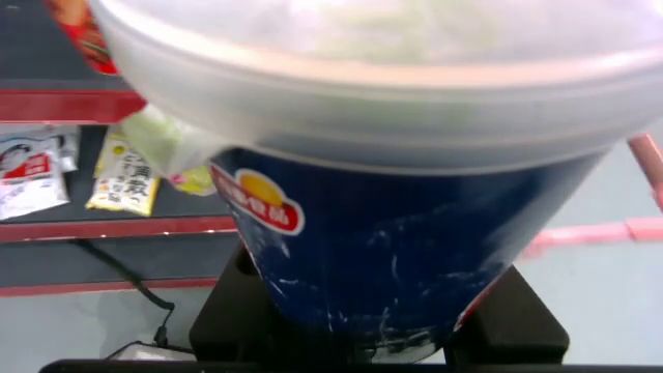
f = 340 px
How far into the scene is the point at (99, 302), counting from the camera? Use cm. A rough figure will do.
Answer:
around 108cm
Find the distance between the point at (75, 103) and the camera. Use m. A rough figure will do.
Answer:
around 0.37m
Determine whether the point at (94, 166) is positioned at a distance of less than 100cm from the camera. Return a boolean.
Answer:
true
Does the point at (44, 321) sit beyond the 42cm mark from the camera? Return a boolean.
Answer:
true
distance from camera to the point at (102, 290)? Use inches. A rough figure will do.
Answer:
around 43in
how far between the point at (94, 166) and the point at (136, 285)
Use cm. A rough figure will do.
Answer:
around 47cm
